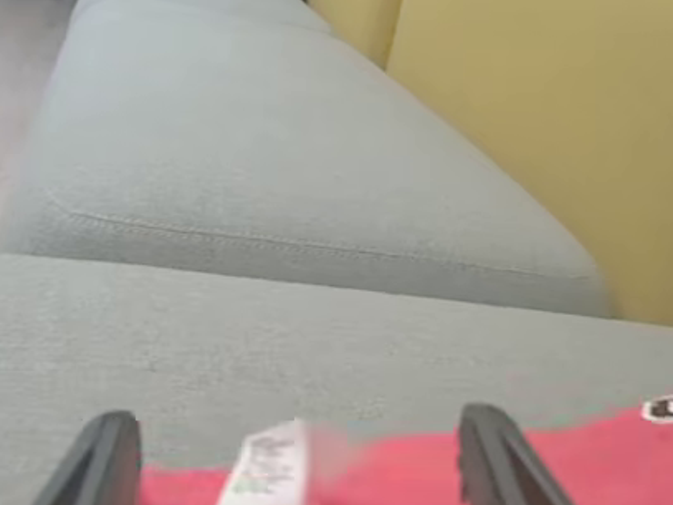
Camera distance of point x=60, y=244?
63.1 cm
Work out which of point x=564, y=120 and point x=136, y=37 is closer to the camera.
point x=564, y=120
Checking: how far is point x=356, y=426 from point x=90, y=68?
76.9 cm
hey which is further back, point x=356, y=426 or point x=90, y=68
point x=90, y=68
What's the spatial distance between point x=435, y=312 and point x=60, y=244?
31.3 cm
At what distance from the camera does point x=435, y=312 appear?
49.0 cm
What's the z-distance of point x=607, y=333 from the camera?
52.3 cm
Estimate, in the real 3D scene, the distance from point x=607, y=333 to point x=136, y=37.
86.7 cm
